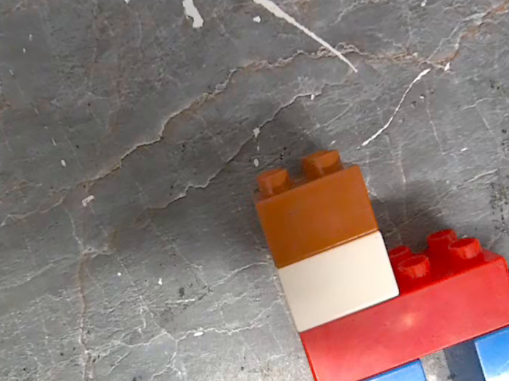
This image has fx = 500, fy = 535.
The true length of the brown lego brick, not its pixel size, is 31 millimeters.
The distance from the camera to the brown lego brick is 139 millimeters.
The depth of the red bar is 143 millimeters.
The span of the brown lego brick from edge to edge is 21 millimeters.
